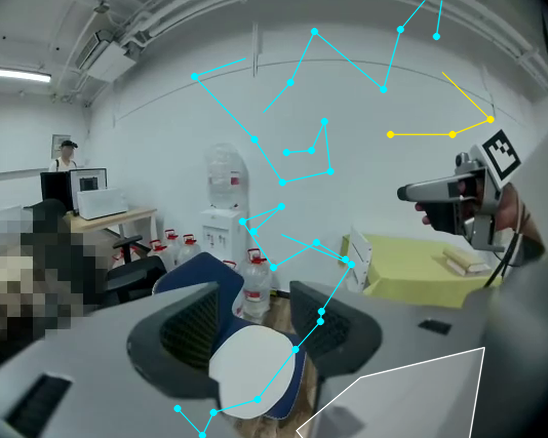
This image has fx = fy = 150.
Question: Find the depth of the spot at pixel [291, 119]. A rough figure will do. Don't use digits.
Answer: One hundred twelve centimetres.

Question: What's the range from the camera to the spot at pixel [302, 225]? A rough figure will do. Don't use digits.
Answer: One hundred thirty-two centimetres.

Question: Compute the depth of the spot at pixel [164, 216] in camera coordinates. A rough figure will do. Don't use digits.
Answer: One hundred seventy-three centimetres.

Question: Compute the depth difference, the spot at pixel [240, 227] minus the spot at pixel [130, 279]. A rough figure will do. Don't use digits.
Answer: Seventy-three centimetres.

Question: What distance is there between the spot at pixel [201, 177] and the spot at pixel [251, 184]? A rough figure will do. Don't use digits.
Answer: Fifty-seven centimetres.

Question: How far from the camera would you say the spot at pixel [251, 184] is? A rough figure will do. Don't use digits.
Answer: One hundred thirty-three centimetres.

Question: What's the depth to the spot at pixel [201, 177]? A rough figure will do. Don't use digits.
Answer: One hundred forty-five centimetres.

